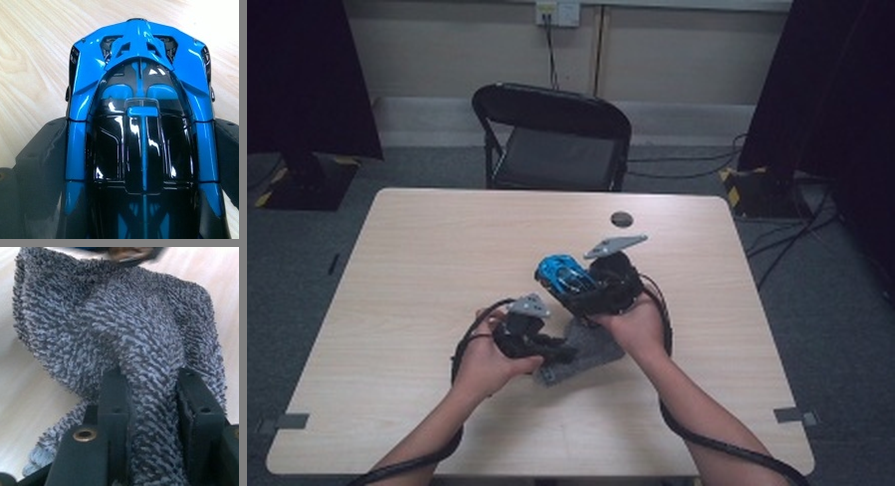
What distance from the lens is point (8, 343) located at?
15.9 centimetres

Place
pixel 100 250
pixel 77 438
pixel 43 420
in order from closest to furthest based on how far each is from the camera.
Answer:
1. pixel 77 438
2. pixel 100 250
3. pixel 43 420

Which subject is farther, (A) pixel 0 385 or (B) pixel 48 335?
(A) pixel 0 385

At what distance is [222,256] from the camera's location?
0.282 metres

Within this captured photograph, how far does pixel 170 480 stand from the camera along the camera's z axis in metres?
0.070

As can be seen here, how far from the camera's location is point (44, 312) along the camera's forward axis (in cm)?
10.3

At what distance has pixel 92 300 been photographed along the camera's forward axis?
0.100 metres

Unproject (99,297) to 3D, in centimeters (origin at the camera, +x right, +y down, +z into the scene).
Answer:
(-0.7, -2.5, 10.1)

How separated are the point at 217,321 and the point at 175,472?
17.6 centimetres

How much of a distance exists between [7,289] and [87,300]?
9.9 cm

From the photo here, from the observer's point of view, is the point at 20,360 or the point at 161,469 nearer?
the point at 161,469

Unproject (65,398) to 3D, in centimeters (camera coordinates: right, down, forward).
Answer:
(-2.9, 1.7, 15.0)

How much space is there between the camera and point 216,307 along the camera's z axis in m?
0.233

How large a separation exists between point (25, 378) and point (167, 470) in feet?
0.338

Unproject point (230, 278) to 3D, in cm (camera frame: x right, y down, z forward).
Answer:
(10.4, -8.2, 26.3)

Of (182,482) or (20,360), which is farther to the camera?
(20,360)

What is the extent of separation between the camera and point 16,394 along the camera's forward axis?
0.144 meters

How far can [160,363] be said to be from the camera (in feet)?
0.286

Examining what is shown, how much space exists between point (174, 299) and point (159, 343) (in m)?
0.034

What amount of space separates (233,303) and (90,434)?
0.716 ft

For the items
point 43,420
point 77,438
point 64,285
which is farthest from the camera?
point 43,420

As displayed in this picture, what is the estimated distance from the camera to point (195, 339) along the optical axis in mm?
107
